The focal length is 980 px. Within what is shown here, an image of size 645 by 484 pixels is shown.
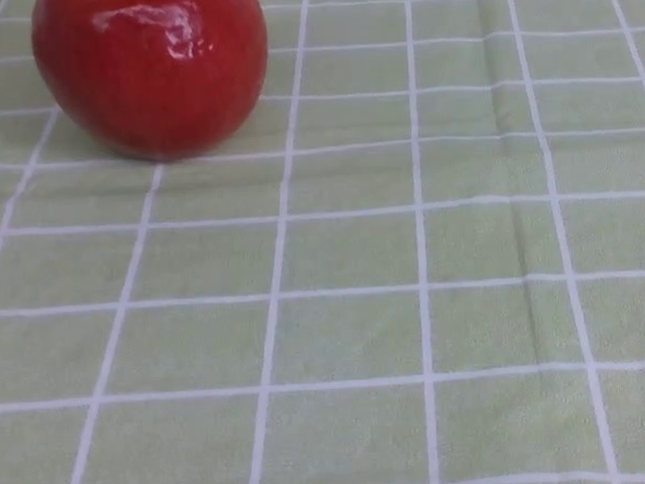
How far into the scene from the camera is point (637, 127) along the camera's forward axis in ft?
1.186

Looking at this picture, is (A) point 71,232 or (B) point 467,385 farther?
(A) point 71,232

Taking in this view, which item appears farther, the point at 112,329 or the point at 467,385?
the point at 112,329

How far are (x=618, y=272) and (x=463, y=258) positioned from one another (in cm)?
5.0

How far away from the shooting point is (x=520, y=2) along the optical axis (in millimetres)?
446

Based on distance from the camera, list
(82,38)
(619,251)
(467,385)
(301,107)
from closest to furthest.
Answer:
(467,385) < (619,251) < (82,38) < (301,107)

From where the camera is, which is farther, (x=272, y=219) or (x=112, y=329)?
(x=272, y=219)

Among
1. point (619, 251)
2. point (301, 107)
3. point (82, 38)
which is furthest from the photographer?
point (301, 107)

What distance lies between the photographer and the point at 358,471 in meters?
0.259

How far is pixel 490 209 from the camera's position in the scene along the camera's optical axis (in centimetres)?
33.6

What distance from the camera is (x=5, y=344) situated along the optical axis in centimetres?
31.5

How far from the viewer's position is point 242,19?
358mm

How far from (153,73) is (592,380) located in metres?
0.178

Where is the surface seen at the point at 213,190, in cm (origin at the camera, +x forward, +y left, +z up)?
(36.3, 3.9, 1.8)

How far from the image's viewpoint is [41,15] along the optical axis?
13.91 inches

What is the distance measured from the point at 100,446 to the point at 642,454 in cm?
14.7

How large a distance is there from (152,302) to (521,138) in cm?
14.7

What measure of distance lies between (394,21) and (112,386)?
22.6 centimetres

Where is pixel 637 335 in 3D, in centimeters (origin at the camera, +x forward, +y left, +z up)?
(28.2, -9.3, -2.8)

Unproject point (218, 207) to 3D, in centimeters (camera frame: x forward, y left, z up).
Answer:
(35.5, 3.6, 1.2)

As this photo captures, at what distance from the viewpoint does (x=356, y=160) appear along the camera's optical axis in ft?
1.207

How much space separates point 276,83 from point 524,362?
0.610 feet

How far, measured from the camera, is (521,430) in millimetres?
262
